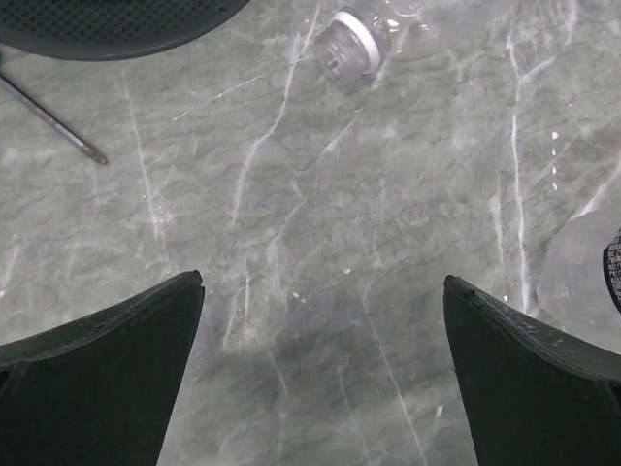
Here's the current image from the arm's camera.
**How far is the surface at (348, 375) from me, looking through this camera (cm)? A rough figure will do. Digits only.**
19

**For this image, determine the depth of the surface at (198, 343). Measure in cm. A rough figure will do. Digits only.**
19

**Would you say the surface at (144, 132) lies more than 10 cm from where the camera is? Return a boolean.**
true

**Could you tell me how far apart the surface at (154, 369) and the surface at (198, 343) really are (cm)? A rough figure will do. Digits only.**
7

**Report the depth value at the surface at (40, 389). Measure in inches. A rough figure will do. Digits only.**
3

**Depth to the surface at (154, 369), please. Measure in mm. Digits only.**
116

